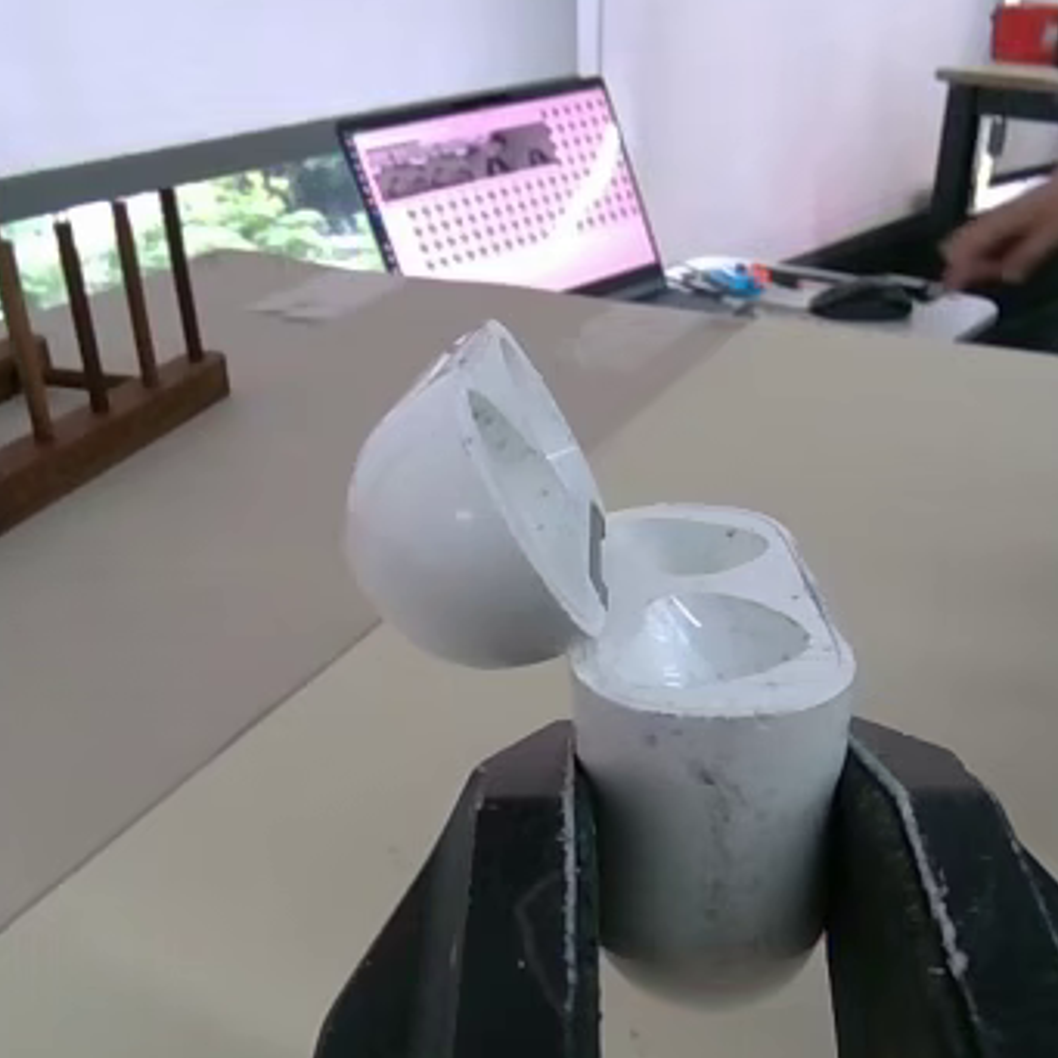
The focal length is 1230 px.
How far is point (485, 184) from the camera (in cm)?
108.7
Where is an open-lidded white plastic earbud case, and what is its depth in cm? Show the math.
Pixel: (712, 662)
Edges: (441, 361), (818, 919)
Apparent size = √((818 - 441)² + (919 - 361)²) = 673 px
Physical size ≈ 4.7 cm
Distance from the camera = focal length × physical size / apparent size = 1230 × 4.7 / 673 = 8.6 cm
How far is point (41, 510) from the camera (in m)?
0.45
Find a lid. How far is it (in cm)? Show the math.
Pixel: (476, 516)
Edges: (403, 398), (553, 655)
Apparent size = √((553 - 403)² + (655 - 398)²) = 298 px
Physical size ≈ 1.9 cm
Distance from the camera = focal length × physical size / apparent size = 1230 × 1.9 / 298 = 7.8 cm
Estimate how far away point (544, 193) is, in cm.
113.5
